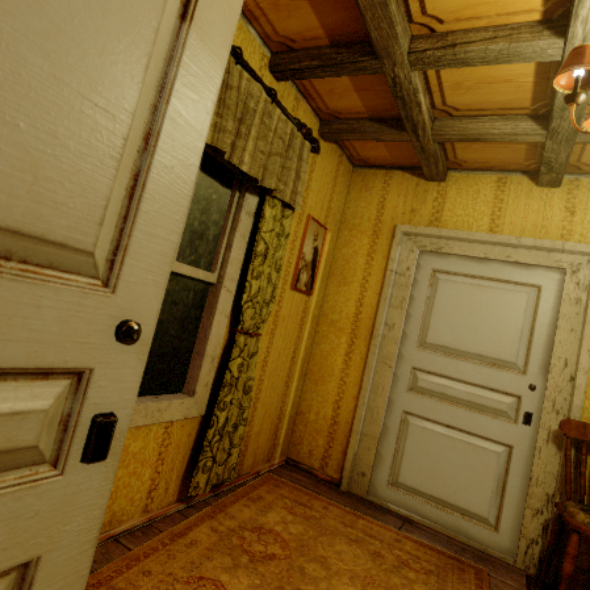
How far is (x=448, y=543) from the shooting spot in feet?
10.8

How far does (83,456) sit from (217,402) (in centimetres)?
183

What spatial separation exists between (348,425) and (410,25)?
304 centimetres

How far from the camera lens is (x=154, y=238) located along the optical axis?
91 cm

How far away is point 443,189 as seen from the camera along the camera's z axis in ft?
12.3

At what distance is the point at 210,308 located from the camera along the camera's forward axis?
2620mm

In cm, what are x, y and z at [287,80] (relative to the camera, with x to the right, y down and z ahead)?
(-6, -141, 267)

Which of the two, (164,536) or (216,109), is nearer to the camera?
(216,109)

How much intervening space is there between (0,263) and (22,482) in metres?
0.41

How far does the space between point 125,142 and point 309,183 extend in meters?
2.70

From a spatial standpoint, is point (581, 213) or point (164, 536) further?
point (581, 213)

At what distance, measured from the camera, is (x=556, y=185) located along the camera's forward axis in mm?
3365

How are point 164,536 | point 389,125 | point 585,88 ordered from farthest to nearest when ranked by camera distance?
point 389,125
point 164,536
point 585,88

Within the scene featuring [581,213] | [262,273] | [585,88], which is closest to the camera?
[585,88]

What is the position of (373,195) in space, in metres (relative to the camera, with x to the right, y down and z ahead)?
(0.74, -0.96, 4.01)

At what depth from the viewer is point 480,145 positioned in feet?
10.6

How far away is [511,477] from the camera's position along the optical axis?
3314 mm

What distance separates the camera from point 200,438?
2722 millimetres

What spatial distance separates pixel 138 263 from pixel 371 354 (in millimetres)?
3099

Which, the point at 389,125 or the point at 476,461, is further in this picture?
the point at 476,461

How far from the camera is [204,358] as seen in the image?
8.50ft

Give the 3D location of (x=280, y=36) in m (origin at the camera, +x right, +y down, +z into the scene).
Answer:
(-0.09, -1.55, 2.40)

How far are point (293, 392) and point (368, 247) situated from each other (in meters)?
1.50
